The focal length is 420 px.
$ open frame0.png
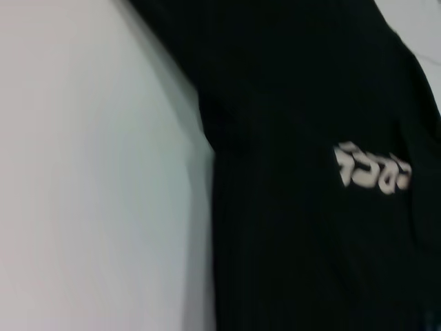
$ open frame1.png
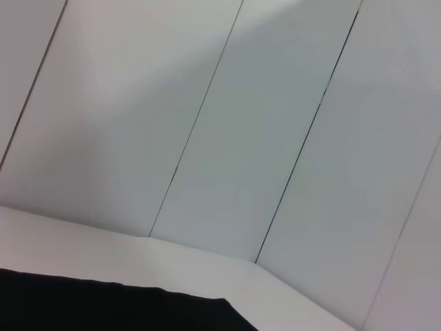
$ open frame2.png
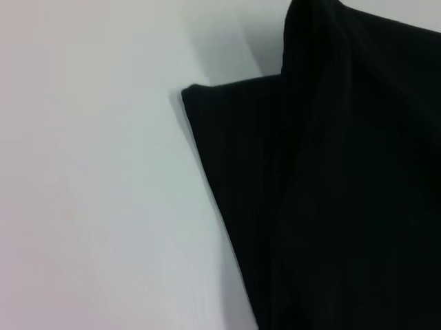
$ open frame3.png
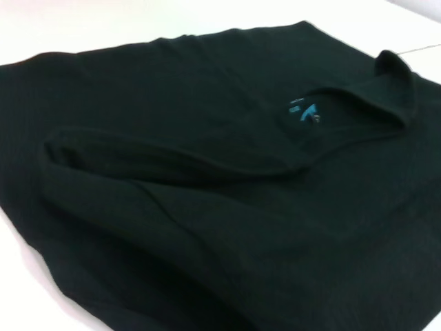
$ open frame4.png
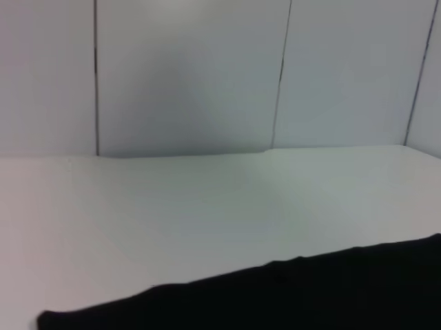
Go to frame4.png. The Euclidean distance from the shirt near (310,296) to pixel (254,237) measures 13.6 cm.
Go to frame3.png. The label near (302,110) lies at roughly 44.4 cm from the camera.
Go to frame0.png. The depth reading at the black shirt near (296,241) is 31.5 cm.
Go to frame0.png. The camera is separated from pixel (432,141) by 55.2 cm.
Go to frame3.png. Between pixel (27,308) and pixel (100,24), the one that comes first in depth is pixel (27,308).
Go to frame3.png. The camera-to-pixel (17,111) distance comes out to 35.2 cm.
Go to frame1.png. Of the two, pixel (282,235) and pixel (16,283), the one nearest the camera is pixel (16,283).
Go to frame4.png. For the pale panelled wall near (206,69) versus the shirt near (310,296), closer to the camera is the shirt.
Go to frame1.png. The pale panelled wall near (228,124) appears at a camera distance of 115.2 cm.
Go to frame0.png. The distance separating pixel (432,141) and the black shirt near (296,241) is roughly 33.7 cm.
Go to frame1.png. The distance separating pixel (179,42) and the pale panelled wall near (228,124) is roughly 25.6 cm.
